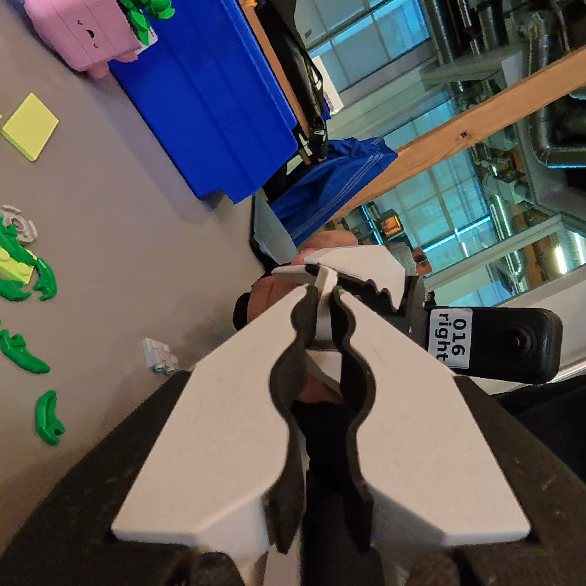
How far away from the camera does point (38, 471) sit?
140 millimetres

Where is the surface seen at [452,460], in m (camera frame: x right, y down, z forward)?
(0.028, 0.030, 0.071)

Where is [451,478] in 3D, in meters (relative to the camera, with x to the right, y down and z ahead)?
(0.027, 0.032, 0.068)

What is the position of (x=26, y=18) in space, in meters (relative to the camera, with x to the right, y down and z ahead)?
(-0.155, -0.159, 0.290)

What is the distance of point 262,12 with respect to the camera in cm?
151.1

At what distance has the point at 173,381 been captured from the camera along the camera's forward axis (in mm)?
95

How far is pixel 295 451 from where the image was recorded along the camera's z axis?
76 mm

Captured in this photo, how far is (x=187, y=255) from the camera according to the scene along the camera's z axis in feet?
1.085

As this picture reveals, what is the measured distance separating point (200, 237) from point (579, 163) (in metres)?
3.919

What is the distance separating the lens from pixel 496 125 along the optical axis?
2695mm

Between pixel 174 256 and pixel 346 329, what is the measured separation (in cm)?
21.6

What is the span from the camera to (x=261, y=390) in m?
0.090

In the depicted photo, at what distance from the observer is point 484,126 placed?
8.871 feet

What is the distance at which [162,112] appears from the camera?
38.0 cm
